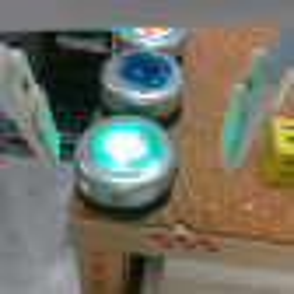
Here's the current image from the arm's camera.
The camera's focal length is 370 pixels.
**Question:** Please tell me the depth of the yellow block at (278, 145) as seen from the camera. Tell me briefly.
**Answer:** 249 millimeters or so.

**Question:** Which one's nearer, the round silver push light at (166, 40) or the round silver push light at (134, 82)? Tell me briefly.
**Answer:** The round silver push light at (134, 82).

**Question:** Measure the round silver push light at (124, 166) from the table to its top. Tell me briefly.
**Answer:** It stands 40 millimeters high.

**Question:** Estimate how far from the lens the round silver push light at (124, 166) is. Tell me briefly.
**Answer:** It's about 227 millimeters away.

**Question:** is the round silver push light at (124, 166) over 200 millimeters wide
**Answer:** No.

